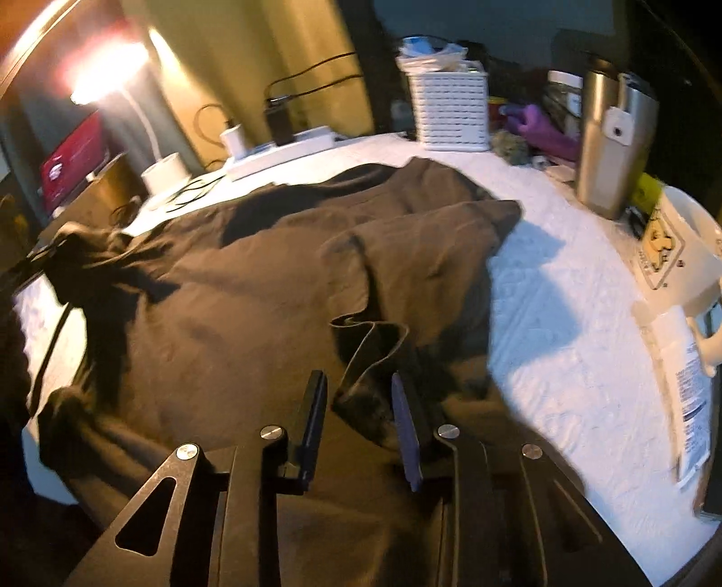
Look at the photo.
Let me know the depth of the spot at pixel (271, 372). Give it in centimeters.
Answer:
about 16.7 cm
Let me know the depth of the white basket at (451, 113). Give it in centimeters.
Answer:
about 27.5 cm
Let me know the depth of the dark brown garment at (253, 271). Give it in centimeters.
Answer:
about 22.5 cm
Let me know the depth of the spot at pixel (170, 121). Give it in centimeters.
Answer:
about 35.4 cm
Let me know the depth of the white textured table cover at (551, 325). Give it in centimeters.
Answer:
about 14.9 cm
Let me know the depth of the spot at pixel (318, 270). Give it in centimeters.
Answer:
about 21.1 cm
